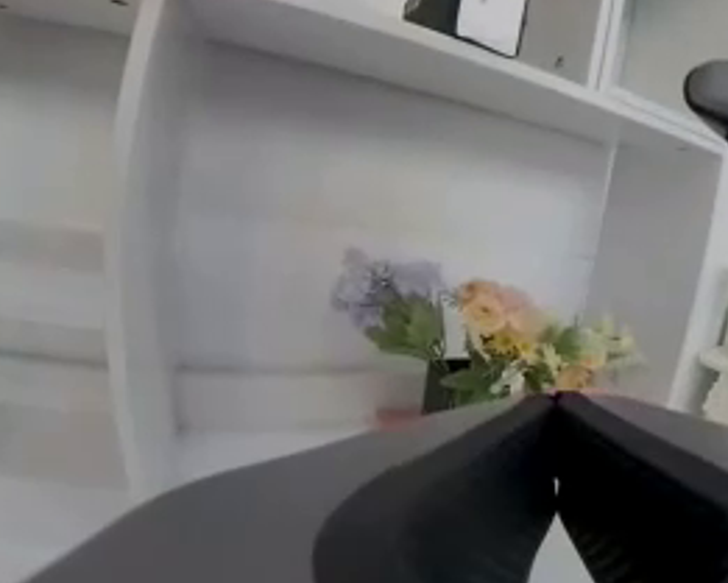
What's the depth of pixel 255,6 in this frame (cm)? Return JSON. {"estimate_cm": 31.7}
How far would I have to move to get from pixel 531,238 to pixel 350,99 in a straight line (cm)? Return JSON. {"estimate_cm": 37.5}
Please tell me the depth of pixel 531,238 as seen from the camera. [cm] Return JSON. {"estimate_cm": 68.1}
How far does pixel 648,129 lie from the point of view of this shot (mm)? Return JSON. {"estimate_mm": 416}
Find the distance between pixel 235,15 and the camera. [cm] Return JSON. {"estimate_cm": 35.8}
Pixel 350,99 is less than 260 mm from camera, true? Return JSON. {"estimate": false}
